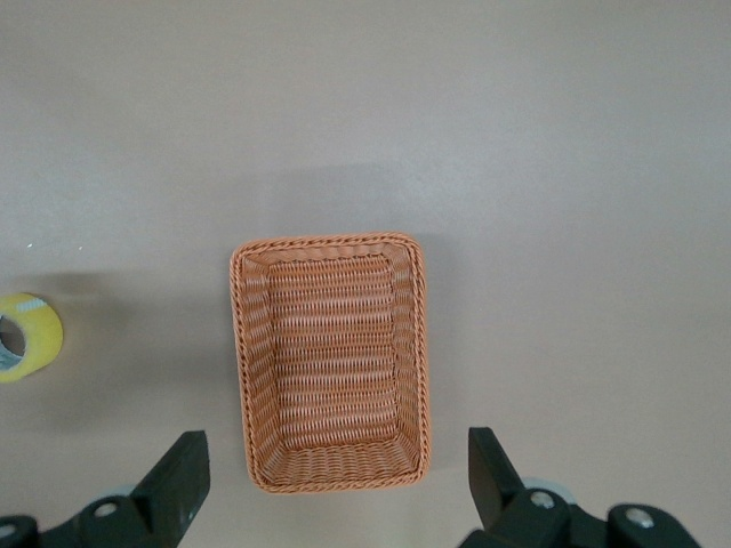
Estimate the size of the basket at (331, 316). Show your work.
Actual span: about 33.7 cm
Opposite edges: (325, 237), (340, 489)
Apparent span = sqrt((340 - 325)^2 + (489 - 237)^2) = 252 px
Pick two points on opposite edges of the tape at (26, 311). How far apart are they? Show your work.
Actual span: about 10.4 cm
Opposite edges: (31, 295), (31, 372)
Apparent span = 372 - 295 = 77 px
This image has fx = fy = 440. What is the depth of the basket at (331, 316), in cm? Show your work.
Depth = focal length * actual span / apparent span = 440 * 33.7 / 252 = 58.8 cm
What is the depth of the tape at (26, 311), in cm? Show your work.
Depth = focal length * actual span / apparent span = 440 * 10.4 / 77 = 59.4 cm
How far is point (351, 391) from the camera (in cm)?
63.1
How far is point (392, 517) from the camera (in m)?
0.655
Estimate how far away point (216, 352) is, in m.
0.623
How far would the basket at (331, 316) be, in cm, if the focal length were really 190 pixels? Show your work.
Depth = focal length * actual span / apparent span = 190 * 33.7 / 252 = 25.4 cm
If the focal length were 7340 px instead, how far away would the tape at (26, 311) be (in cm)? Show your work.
Depth = focal length * actual span / apparent span = 7340 * 10.4 / 77 = 991.4 cm
